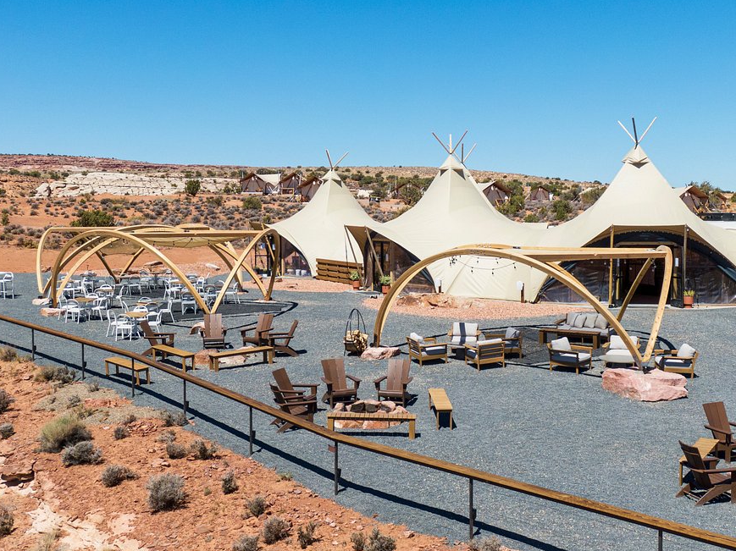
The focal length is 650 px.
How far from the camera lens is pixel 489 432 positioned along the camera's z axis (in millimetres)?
10157

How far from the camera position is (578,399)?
11947mm

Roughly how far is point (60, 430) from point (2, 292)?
1933cm

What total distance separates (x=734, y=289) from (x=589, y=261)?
17.0 feet

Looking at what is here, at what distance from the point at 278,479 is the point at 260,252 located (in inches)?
1186

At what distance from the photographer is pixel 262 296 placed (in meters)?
26.7

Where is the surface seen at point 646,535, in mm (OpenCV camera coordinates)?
(2961, 2761, 6849)

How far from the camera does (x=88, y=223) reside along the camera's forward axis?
4543 centimetres

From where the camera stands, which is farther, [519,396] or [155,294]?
[155,294]

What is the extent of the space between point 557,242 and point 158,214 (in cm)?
4173

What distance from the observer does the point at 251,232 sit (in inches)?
916

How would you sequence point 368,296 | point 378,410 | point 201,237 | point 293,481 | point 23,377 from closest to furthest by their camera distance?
point 293,481, point 378,410, point 23,377, point 201,237, point 368,296

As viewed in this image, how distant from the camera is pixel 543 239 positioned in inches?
1019

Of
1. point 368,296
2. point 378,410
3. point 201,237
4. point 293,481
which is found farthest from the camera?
point 368,296

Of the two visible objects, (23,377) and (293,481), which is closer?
(293,481)

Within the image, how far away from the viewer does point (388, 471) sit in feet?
28.4

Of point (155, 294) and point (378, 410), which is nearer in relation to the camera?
point (378, 410)

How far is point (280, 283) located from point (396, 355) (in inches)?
622

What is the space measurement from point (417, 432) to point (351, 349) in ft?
18.4

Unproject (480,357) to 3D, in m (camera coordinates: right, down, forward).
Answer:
(2.51, 1.82, 14.35)

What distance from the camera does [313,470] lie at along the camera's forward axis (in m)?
8.77

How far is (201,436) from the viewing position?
33.2ft

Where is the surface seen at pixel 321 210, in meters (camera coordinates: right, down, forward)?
(-2.55, -3.58, 35.52)
